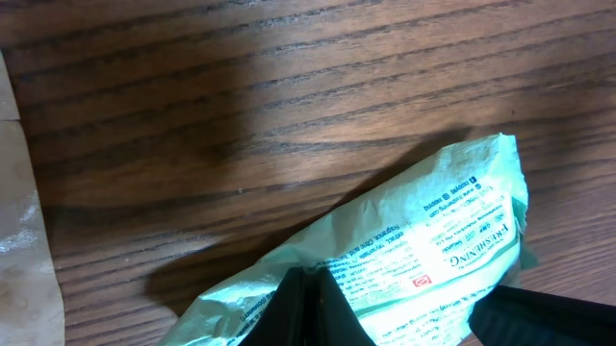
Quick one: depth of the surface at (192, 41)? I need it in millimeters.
76 millimeters from the camera.
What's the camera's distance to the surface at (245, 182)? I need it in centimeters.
Roughly 9.3 centimeters from the viewpoint.
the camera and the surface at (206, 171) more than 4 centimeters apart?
Yes.
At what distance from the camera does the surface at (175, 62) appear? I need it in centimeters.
Around 7.7 centimeters.
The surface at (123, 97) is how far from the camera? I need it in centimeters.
The camera is 7.6 centimeters from the surface at (123, 97).
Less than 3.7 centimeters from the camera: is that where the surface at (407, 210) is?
No.
